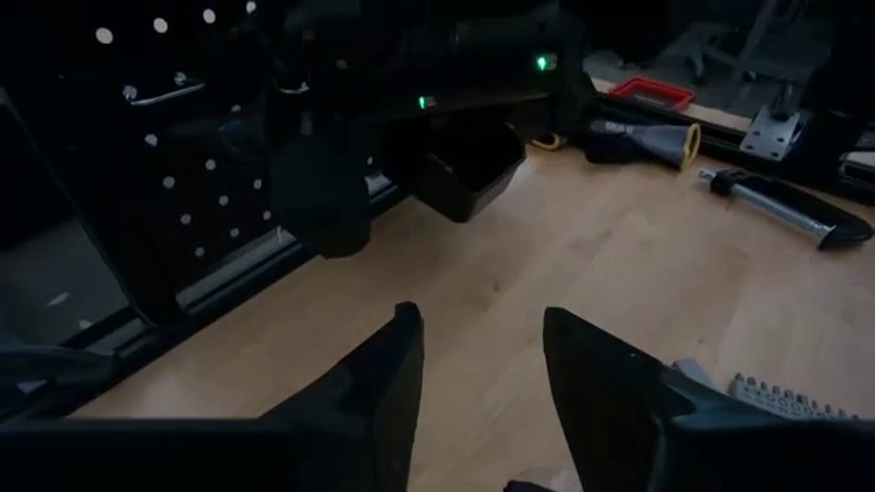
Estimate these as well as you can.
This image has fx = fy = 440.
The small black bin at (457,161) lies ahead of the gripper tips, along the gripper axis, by 274mm.
